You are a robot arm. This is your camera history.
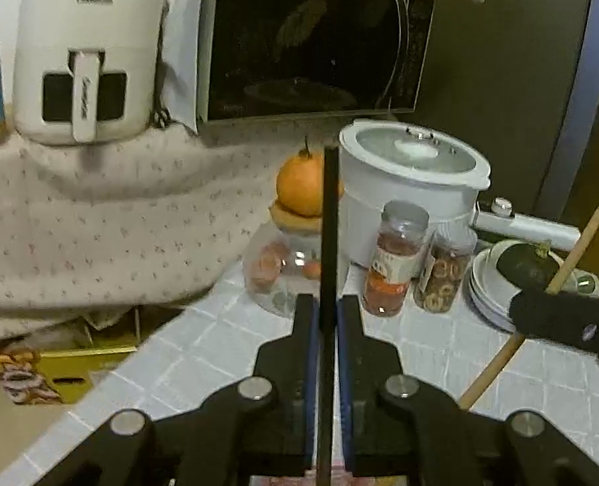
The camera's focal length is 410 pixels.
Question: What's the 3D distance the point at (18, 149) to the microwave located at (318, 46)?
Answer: 48.7 cm.

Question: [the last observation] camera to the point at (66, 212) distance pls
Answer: 55.2 cm.

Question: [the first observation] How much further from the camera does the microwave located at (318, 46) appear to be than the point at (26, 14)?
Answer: 17.7 cm.

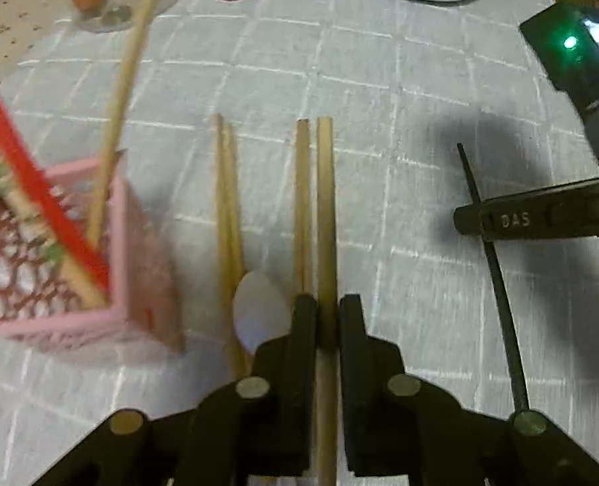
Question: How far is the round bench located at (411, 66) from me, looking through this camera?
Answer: 32.6 cm.

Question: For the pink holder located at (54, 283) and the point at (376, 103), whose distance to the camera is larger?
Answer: The point at (376, 103).

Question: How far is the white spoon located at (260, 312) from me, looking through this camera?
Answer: 22.3 cm.

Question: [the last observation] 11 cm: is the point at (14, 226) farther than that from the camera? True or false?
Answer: True.

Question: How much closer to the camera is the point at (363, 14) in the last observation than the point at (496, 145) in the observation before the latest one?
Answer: 47.0 cm.

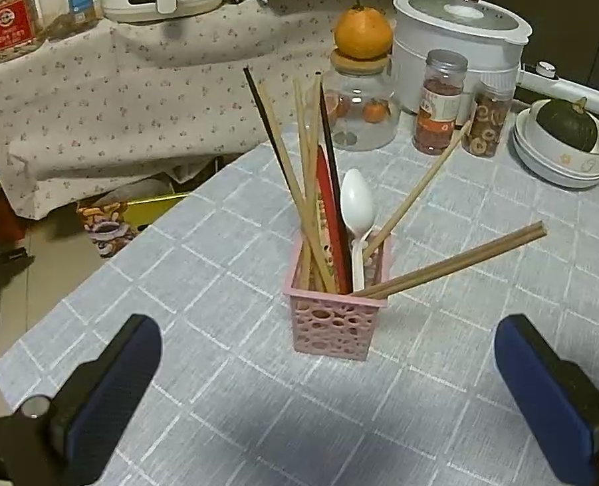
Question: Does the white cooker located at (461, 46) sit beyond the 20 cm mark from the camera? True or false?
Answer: True.

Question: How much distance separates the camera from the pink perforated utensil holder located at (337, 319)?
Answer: 31.8 cm.

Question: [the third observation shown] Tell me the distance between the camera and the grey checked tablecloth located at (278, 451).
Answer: 31.1 cm.

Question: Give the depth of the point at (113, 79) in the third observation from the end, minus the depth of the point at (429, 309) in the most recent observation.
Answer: 10.6 cm.

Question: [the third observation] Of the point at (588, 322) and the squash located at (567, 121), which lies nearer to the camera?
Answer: The point at (588, 322).

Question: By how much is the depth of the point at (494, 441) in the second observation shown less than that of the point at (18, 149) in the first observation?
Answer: 41.0 cm.

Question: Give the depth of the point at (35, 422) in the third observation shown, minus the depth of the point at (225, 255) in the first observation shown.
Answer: -65.3 cm.

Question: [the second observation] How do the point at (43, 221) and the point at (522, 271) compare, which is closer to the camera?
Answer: The point at (43, 221).

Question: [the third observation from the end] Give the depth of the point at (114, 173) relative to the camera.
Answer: 56.4 cm.

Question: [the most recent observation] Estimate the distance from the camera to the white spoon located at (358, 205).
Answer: 31.5 cm.

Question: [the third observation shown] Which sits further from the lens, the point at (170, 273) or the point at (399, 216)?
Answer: The point at (170, 273).

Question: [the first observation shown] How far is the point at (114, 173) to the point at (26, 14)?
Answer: 28.3 cm.

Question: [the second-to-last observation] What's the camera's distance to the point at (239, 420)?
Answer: 7.4 cm.

